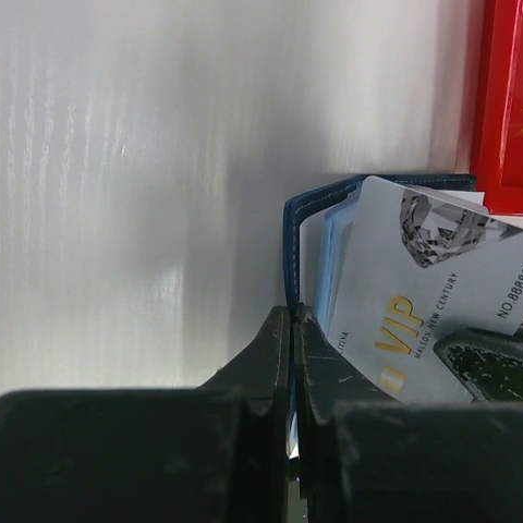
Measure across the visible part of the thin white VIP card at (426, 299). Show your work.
Actual size: about 5.5 cm
Edges: (343, 266), (511, 333)
Size in the image = sqrt((511 - 343)^2 + (333 - 266)^2) = 181 px
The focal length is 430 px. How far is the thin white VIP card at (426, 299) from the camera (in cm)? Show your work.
Distance = focal length * actual size / size in the image = 430 * 5.5 / 181 = 13.1 cm
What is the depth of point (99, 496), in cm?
2.9
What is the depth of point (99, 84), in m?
0.130
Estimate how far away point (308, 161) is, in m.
0.182
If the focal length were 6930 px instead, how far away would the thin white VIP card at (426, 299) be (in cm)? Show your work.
Distance = focal length * actual size / size in the image = 6930 * 5.5 / 181 = 210.6 cm
